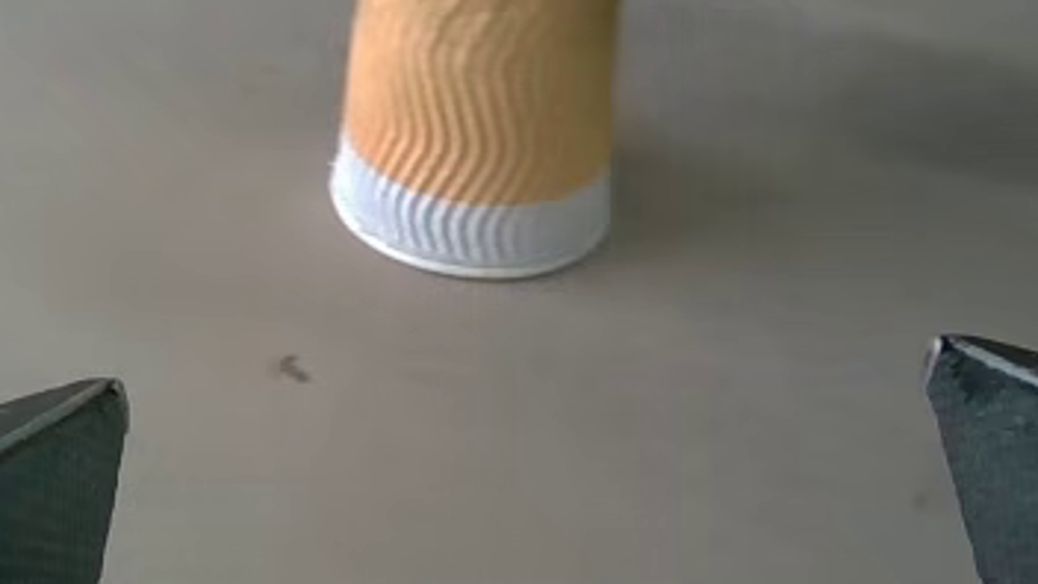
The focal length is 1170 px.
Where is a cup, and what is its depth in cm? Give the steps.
Pixel: (470, 172)
Opposite edges: (351, 37), (613, 53)
Span in pixels = √((613 - 351)² + (53 - 37)²) = 262 px
Actual span ≈ 5.9 cm
Distance from the camera = focal length · actual span / span in pixels = 1170 · 5.9 / 262 = 26.3 cm
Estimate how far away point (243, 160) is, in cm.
29.4
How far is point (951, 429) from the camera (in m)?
0.10
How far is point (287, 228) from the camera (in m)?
0.27
